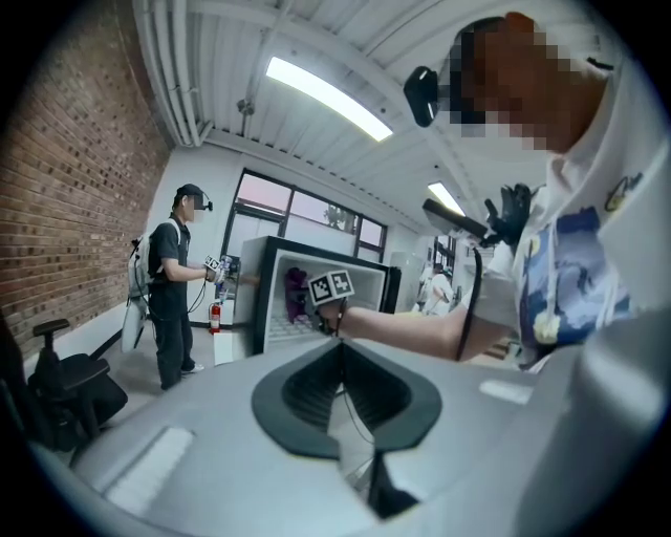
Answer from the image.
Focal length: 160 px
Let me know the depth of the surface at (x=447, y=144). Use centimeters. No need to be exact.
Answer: approximately 123 cm
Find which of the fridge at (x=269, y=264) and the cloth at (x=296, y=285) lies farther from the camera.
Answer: the cloth
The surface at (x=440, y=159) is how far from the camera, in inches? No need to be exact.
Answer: approximately 60 in
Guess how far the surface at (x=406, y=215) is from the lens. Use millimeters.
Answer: approximately 3492 mm
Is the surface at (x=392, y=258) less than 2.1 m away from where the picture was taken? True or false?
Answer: false
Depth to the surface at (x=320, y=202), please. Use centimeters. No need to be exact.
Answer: approximately 282 cm
